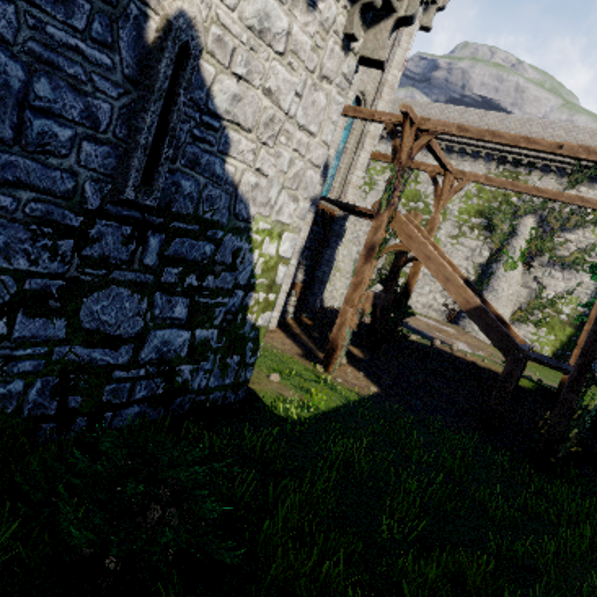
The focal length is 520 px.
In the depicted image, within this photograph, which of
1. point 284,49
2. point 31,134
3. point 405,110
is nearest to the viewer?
point 31,134

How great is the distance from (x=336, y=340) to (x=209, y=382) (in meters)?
7.20

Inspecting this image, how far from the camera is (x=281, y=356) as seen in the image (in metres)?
16.0

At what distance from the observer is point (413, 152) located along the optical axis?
50.7ft

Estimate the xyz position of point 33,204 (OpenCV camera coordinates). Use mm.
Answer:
(-2794, -984, 5224)

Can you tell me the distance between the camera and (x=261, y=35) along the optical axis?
294 inches

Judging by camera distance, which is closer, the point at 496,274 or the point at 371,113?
the point at 371,113

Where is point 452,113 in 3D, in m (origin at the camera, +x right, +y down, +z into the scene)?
(11.76, -14.43, 42.45)

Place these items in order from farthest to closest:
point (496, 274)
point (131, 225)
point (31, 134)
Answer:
point (496, 274), point (131, 225), point (31, 134)

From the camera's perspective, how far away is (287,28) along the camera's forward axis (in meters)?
7.95

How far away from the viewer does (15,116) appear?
15.6 feet

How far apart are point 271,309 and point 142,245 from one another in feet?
13.8

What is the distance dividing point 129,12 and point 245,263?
4535 mm

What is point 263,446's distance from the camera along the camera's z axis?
897cm

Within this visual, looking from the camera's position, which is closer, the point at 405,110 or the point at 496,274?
the point at 405,110

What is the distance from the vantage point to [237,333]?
979 cm

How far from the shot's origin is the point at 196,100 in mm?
6786

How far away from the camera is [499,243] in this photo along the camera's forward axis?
4081 cm

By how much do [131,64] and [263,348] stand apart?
1133 centimetres

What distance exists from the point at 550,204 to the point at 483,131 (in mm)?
28249

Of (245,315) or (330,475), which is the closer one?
(330,475)

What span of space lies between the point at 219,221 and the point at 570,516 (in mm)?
8590

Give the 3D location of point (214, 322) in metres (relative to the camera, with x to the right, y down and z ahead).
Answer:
(-1.50, 0.42, 8.98)
